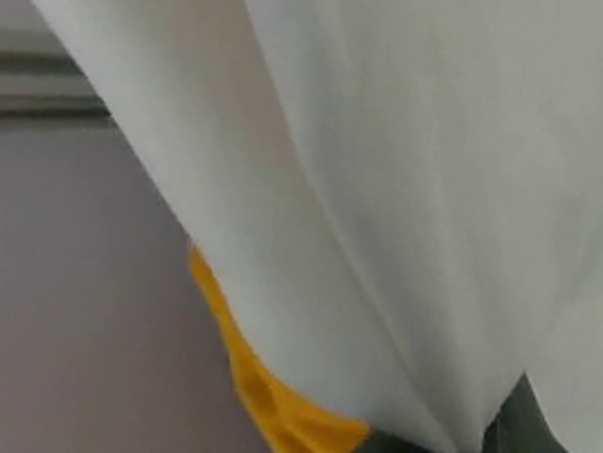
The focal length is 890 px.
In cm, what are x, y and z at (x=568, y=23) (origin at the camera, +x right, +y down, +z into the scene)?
(5.4, -4.1, 17.5)

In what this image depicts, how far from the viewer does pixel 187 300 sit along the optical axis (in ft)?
1.364

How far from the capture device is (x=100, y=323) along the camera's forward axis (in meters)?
0.380

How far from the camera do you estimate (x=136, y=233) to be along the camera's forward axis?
0.413 meters

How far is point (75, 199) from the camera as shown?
0.398m

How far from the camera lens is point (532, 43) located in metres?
0.170

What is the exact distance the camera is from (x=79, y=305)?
37.7cm

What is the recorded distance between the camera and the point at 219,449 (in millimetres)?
392

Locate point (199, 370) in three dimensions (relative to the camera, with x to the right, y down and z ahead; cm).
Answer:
(-4.4, 6.4, 40.4)

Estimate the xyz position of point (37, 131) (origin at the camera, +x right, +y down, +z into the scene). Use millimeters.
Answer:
(-108, -39, 400)

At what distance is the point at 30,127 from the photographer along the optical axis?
39.7cm

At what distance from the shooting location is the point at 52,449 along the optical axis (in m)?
0.342
